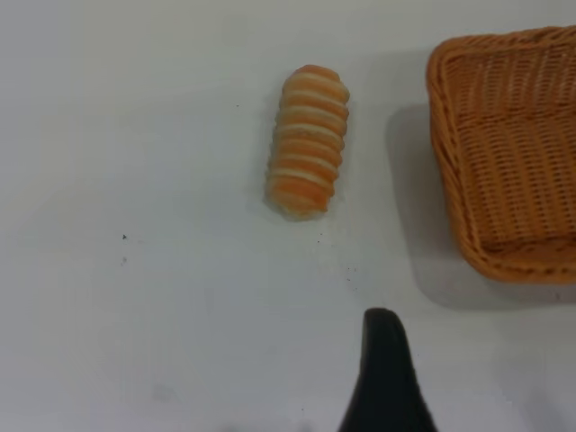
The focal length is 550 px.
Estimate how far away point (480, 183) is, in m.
0.490
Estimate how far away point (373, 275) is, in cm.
47.5
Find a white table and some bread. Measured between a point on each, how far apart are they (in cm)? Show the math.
White table: at (134, 296), depth ≈ 45.2 cm
Bread: at (309, 140), depth ≈ 47.6 cm
Offset in the image plane ≈ 19.4 cm
Depth offset = 47.6 − 45.2 = 2.4 cm
Straight-line distance = √(offset in the image plane² + depth offset²) = √(19.4² + 2.4²) = 19.5 cm
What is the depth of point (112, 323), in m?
0.443
